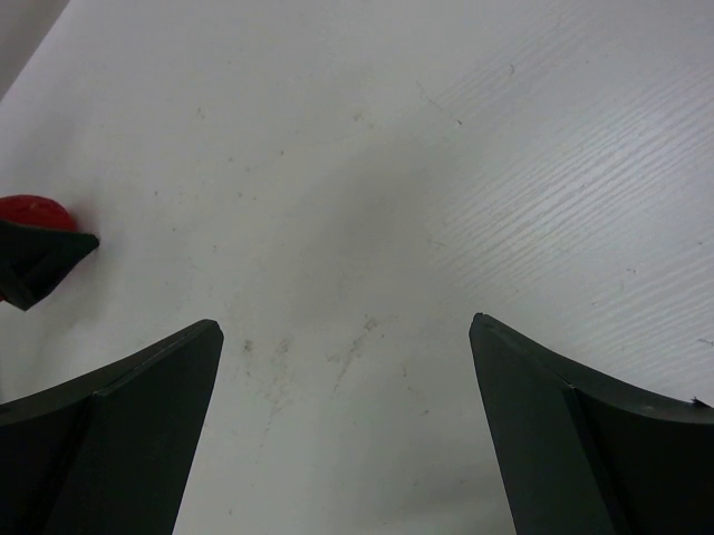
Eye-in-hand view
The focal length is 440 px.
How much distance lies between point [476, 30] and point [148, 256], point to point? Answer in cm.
Approx. 29.4 cm
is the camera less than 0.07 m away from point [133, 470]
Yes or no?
No
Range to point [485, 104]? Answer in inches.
Approx. 9.3 in
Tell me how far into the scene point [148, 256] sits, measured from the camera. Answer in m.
Approx. 0.361 m
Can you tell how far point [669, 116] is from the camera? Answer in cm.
Approx. 19.7 cm
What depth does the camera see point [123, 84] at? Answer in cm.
Approx. 39.5 cm
